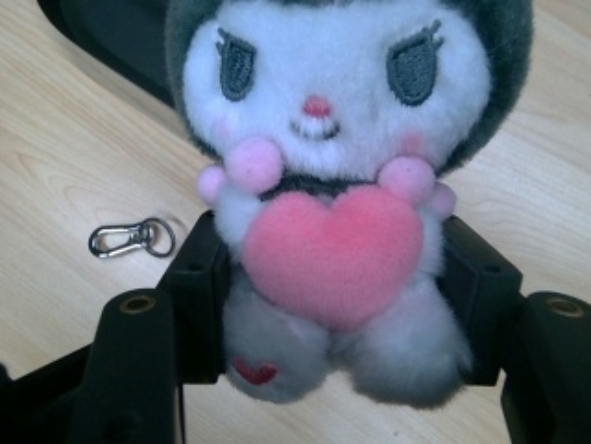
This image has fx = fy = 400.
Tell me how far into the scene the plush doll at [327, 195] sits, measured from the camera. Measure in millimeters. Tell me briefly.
Relative to the camera, the plush doll at [327, 195] sits at a depth of 78 millimeters.

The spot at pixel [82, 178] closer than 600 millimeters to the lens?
Yes

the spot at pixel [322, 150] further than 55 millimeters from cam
Yes

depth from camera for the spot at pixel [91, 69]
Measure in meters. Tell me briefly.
The spot at pixel [91, 69] is at a depth of 0.297 meters.

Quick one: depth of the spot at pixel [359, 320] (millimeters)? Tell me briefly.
The z-distance from the camera to the spot at pixel [359, 320] is 76 millimeters.

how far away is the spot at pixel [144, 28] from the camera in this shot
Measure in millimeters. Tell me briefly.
The spot at pixel [144, 28] has a depth from the camera of 292 millimeters.

